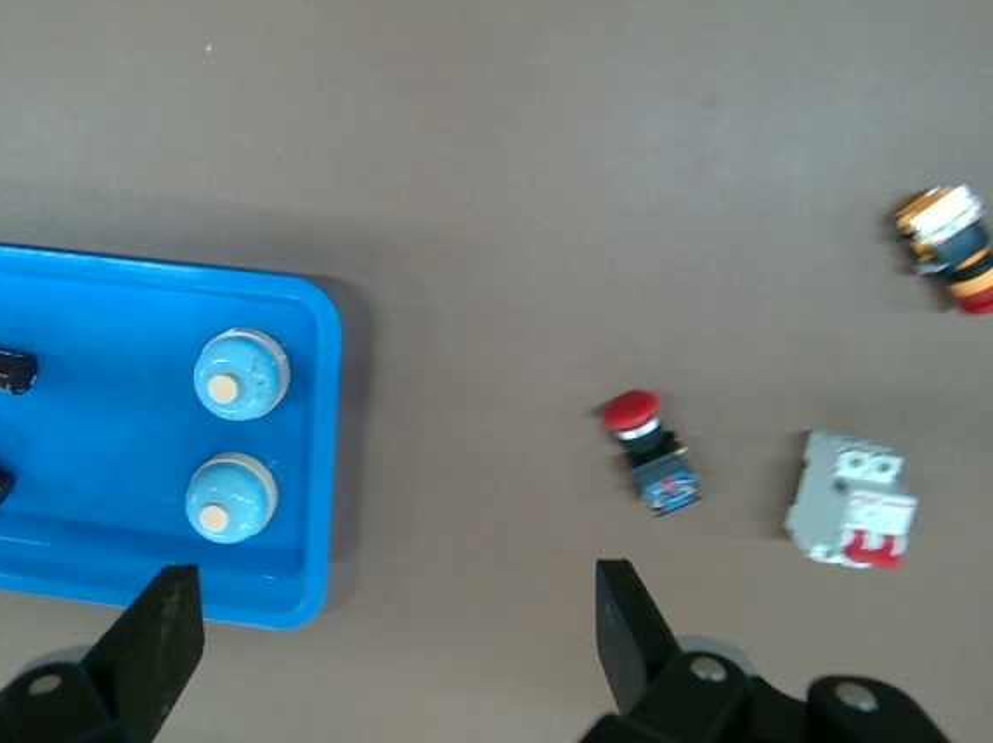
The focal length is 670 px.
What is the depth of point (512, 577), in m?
0.500
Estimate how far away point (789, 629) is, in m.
0.488
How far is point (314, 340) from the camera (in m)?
0.472
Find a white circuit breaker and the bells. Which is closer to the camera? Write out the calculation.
White circuit breaker: at (851, 501), depth ≈ 39.9 cm
Bells: at (231, 496), depth ≈ 46.5 cm
Depths: 39.9 < 46.5
Closer: white circuit breaker
